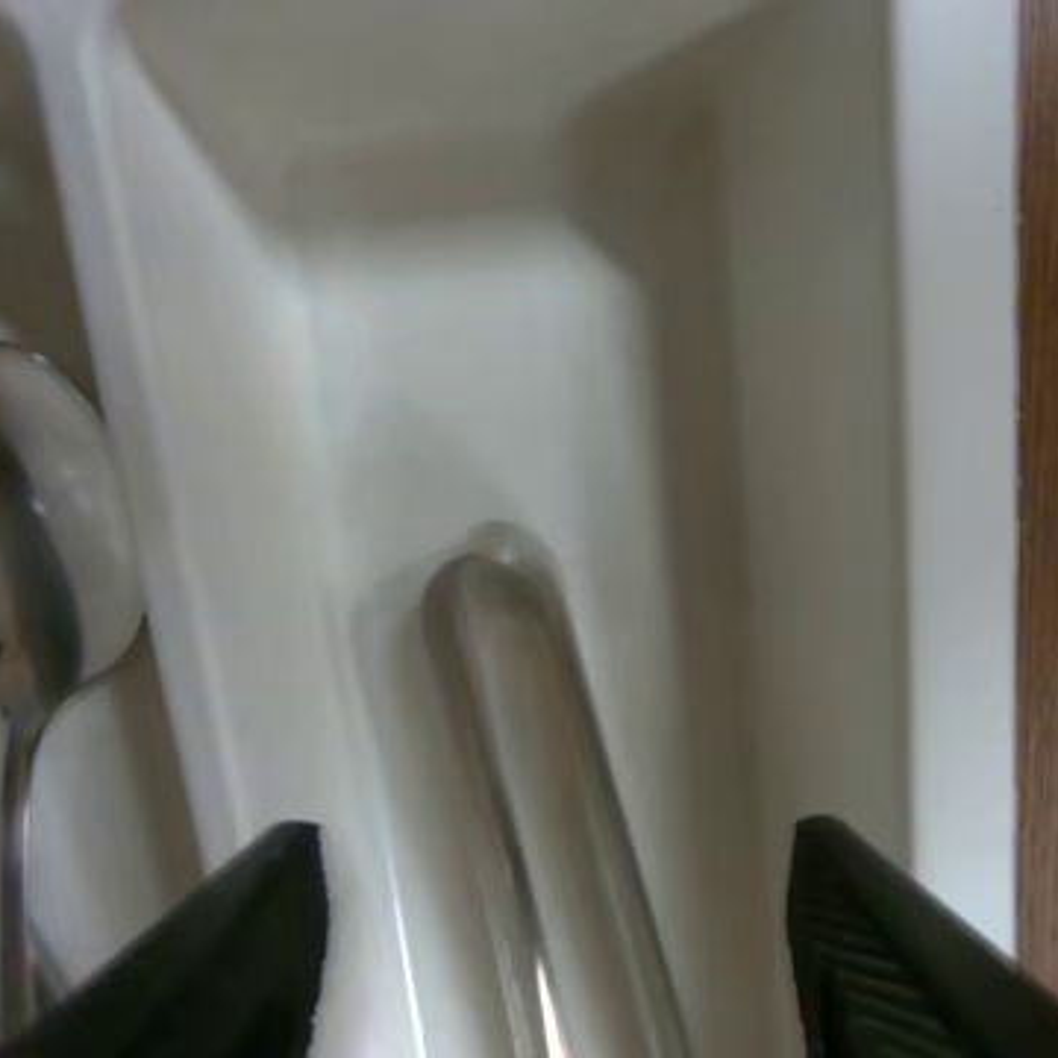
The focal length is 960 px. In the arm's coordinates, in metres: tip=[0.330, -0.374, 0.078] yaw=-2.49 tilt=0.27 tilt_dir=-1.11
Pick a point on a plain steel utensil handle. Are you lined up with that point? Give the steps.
Plain steel utensil handle: pixel (498, 630)
Spot straight below the gripper: (537, 632)
Gap right in the picture ≈ -0.007 m
Gap up in the picture ≈ 0.000 m
Picture right, in the arm's axes = (cos(yaw), sin(yaw)) = (cos(-2.49), sin(-2.49)) = (-0.795, -0.606)
Picture up, in the arm's axes = (-sin(yaw), cos(yaw)) = (0.606, -0.795)
Move = gap right × picture right + gap up × picture up = -0.007 × (-0.795, -0.606) + 0.000 × (0.606, -0.795) = (0.006, 0.004) m
New position = tip + move = (0.330, -0.374) + (0.006, 0.004) = (0.336, -0.370) m
Length of the move = √(0.006² + 0.004²) = 0.007 m
Lined up (within 0.02 m)? 0.007 < 0.02, so yes
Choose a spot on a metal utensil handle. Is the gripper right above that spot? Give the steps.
Metal utensil handle: pixel (506, 562)
Spot straight below the gripper: (537, 632)
Gap right in the picture ≈ -0.006 m
Gap up in the picture ≈ 0.012 m
Picture right, in the arm's axes = (cos(yaw), sin(yaw)) = (cos(-2.49), sin(-2.49)) = (-0.795, -0.606)
Picture up, in the arm's axes = (-sin(yaw), cos(yaw)) = (0.606, -0.795)
Move = gap right × picture right + gap up × picture up = -0.006 × (-0.795, -0.606) + 0.012 × (0.606, -0.795) = (0.012, -0.006) m
New position = tip + move = (0.330, -0.374) + (0.012, -0.006) = (0.342, -0.380) m
Length of the move = √(0.012² + (-0.006)²) = 0.013 m
Lined up (within 0.02 m)? 0.013 < 0.02, so yes
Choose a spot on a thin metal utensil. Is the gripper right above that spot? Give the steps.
Thin metal utensil: pixel (10, 524)
Spot straight below the gripper: (537, 632)
Gap right in the picture ≈ -0.079 m
Gap up in the picture ≈ 0.023 m
Picture right, in the arm's axes = (cos(yaw), sin(yaw)) = (cos(-2.49), sin(-2.49)) = (-0.795, -0.606)
Picture up, in the arm's axes = (-sin(yaw), cos(yaw)) = (0.606, -0.795)
Move = gap right × picture right + gap up × picture up = -0.079 × (-0.795, -0.606) + 0.023 × (0.606, -0.795) = (0.077, 0.030) m
New position = tip + move = (0.330, -0.374) + (0.077, 0.030) = (0.407, -0.344) m
Length of the move = √(0.077² + 0.030²) = 0.083 m
Lined up (within 0.02 m)? 0.083 ≥ 0.02, so no
